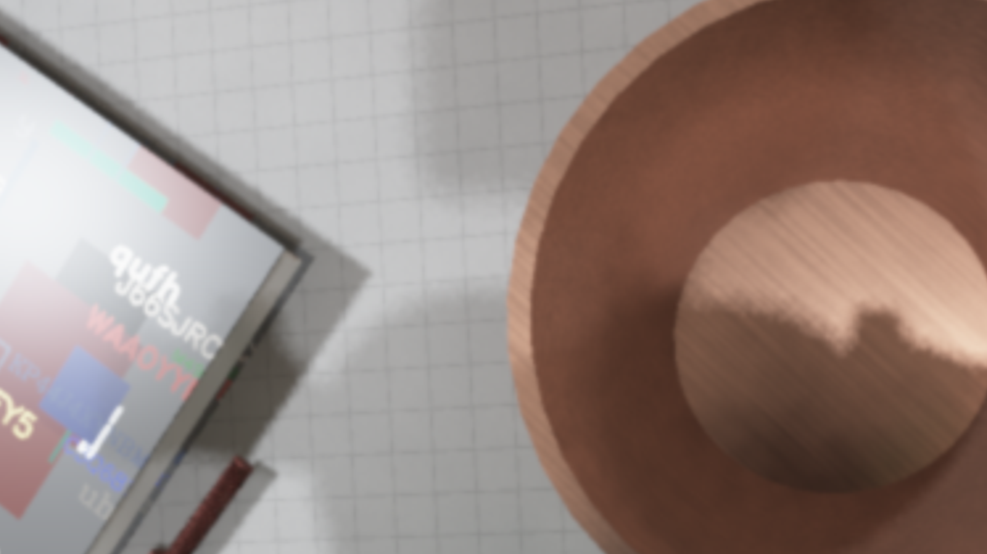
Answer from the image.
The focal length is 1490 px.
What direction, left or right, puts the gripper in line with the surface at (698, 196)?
Right, I think.
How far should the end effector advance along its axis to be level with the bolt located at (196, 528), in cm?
Approximately 12.7 cm.
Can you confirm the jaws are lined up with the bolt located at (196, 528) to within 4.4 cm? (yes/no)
No
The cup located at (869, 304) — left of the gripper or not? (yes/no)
No
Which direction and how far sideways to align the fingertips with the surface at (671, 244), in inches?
Something like 1.5 in to the right.
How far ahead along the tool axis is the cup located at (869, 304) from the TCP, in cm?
Roughly 12.1 cm ahead of the tips.
